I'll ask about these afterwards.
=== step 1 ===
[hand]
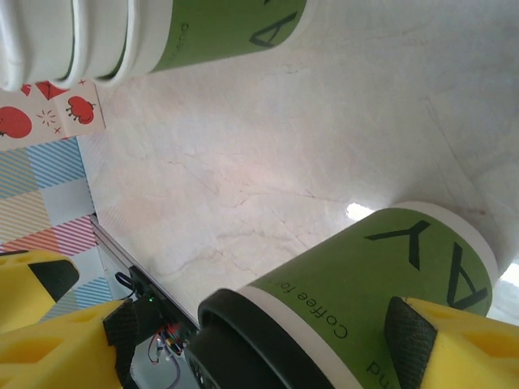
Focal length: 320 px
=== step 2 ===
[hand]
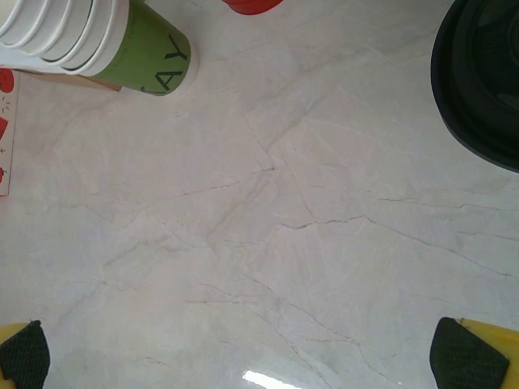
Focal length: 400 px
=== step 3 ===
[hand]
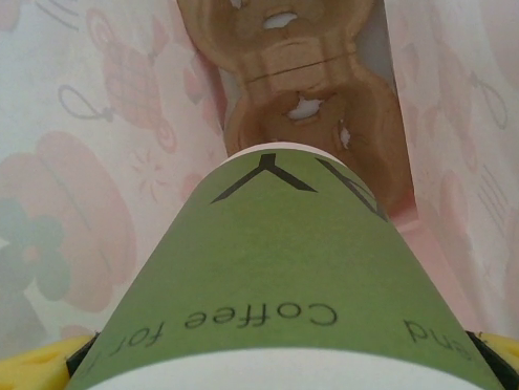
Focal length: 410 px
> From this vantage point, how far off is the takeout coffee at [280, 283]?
The depth is 63 mm.
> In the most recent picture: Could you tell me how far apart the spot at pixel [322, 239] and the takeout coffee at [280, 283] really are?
Somewhere around 15 mm.
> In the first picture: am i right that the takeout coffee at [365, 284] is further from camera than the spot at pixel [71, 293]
no
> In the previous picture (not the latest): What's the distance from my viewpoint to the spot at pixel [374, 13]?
I'd estimate 292 mm.
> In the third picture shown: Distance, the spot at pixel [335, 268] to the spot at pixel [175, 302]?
They're about 26 mm apart.
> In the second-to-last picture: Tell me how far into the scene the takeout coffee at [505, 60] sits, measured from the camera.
Depth: 137 mm.
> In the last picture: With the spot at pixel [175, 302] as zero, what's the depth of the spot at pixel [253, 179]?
The spot at pixel [253, 179] sits 33 mm further back.
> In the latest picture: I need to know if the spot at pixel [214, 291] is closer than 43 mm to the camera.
no
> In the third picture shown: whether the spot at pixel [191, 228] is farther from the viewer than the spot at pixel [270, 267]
yes
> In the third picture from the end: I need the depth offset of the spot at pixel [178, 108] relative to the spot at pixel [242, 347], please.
That's about 214 mm.
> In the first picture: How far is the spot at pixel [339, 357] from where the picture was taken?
83 mm, roughly.
